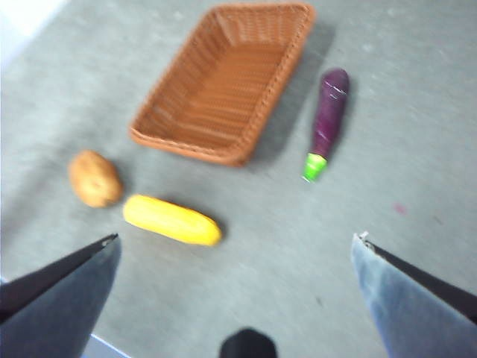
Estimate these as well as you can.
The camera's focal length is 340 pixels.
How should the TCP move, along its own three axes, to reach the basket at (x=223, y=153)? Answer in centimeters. You'd move 2.4 centimeters left, 4.4 centimeters down and 26.6 centimeters forward.
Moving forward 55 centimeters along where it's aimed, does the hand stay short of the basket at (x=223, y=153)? no
